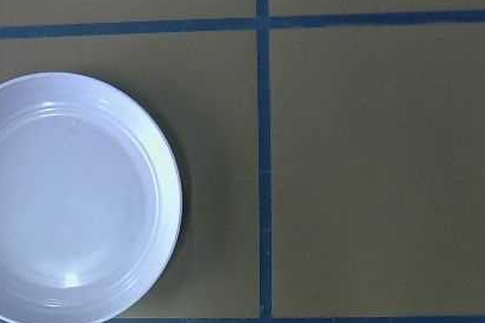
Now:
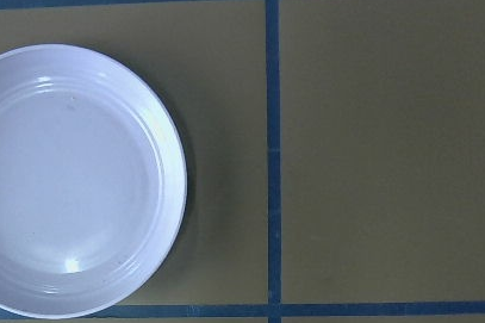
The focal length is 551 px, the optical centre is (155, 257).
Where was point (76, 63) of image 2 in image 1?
[78, 90]
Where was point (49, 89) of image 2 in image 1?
[53, 114]
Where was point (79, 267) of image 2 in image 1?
[79, 282]
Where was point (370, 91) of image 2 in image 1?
[355, 117]
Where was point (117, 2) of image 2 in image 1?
[117, 33]
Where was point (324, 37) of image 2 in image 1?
[312, 66]
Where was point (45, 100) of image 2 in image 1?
[49, 124]
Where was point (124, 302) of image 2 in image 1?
[122, 315]
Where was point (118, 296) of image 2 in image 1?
[116, 309]
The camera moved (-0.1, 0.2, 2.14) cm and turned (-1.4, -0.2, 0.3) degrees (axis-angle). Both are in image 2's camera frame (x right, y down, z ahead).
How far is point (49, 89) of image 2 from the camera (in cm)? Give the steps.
Same point in image 1: (53, 114)
Lens distortion: small
Corrected for the turn = (53, 114) rotated by (1.4, 0.2, -0.3) degrees = (54, 100)
Disparity in y = 100 - 89 = 11 px
Pixels from centre = 100 - 257 = -157 px
Depth = (focal length × move down - pixels from centre × move ahead) / disparity = (551 × 0.2 - (-157) × 2.14) / 11 = (110.2 - (-335.98)) / 11 = 446.18 / 11 = 40.6 cm
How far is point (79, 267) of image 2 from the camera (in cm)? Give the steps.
Same point in image 1: (79, 282)
Lens distortion: small
Corrected for the turn = (79, 282) rotated by (1.4, 0.2, -0.3) degrees = (81, 269)
Disparity in x = 81 - 79 = 2 px, too small to triangulate
Depth by eye ≈ 42.5 cm
